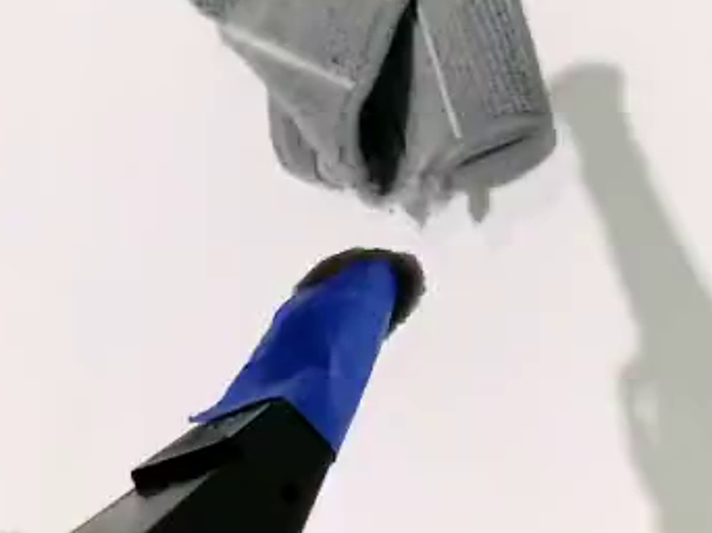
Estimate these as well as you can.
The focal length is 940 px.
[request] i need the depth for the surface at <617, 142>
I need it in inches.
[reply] 8.0
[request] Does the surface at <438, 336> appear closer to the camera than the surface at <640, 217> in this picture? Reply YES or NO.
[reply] NO
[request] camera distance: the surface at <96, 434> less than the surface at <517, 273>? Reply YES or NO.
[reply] NO
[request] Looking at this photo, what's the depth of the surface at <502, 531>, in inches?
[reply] 9.2
